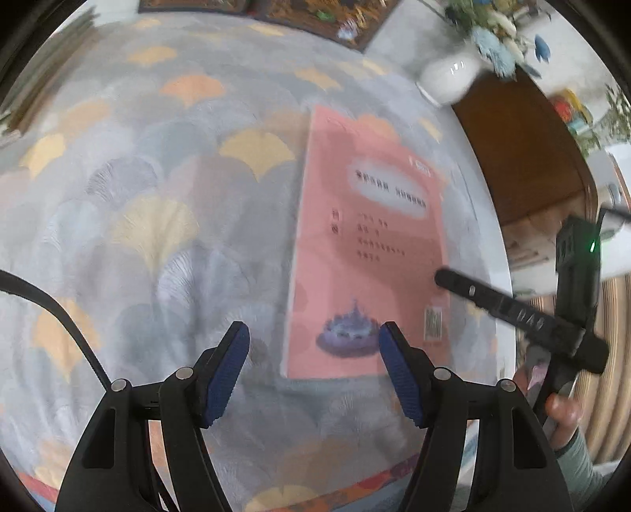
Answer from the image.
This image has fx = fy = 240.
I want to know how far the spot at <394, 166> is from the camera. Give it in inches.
9.0 inches
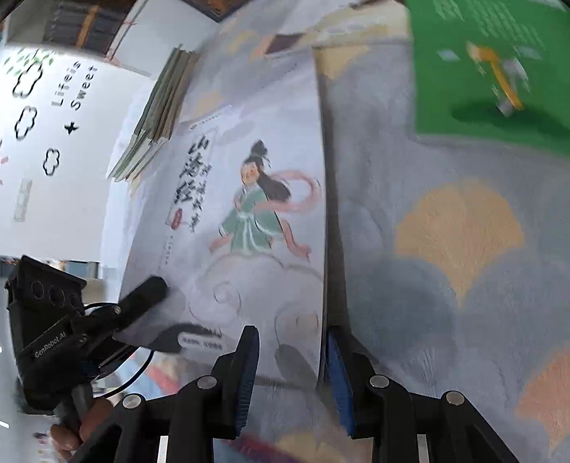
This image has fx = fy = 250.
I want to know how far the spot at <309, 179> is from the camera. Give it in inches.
5.5 inches
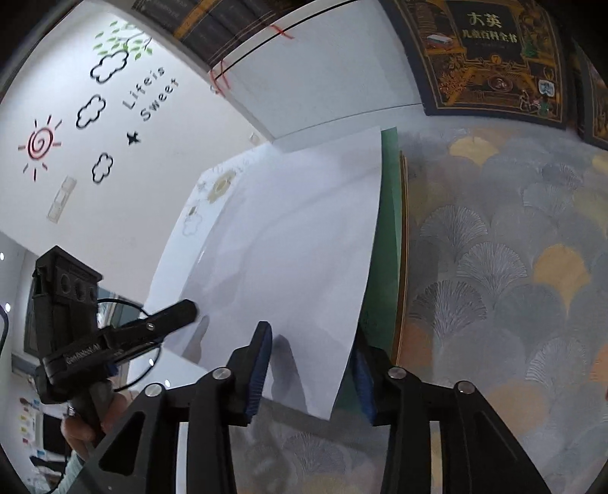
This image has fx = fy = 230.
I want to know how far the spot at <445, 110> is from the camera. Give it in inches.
7.7 inches
